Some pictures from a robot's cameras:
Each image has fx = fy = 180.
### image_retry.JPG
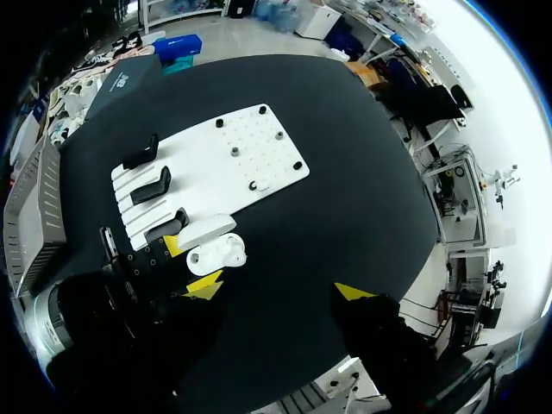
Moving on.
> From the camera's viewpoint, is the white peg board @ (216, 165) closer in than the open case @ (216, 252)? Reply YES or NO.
NO.
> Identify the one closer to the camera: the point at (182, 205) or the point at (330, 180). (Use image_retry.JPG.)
Should be the point at (182, 205).
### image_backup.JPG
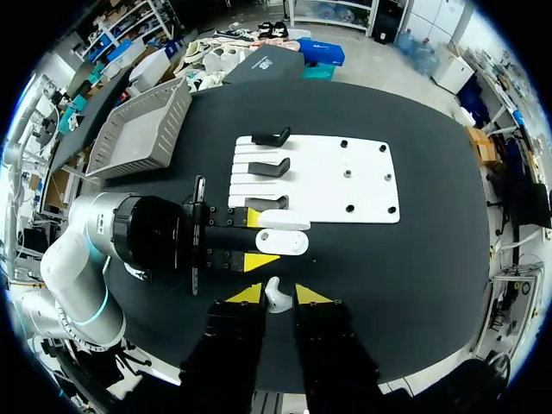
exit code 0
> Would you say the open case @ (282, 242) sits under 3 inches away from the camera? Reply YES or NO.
NO.
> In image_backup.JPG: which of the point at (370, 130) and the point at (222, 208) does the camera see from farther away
The point at (370, 130) is deeper.
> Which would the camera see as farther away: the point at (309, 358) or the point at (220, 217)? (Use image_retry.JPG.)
The farther one is the point at (309, 358).
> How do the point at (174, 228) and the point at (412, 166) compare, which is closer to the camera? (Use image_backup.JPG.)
I'd say the point at (174, 228).
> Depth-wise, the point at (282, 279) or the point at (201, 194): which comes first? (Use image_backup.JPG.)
The point at (201, 194) is in front.
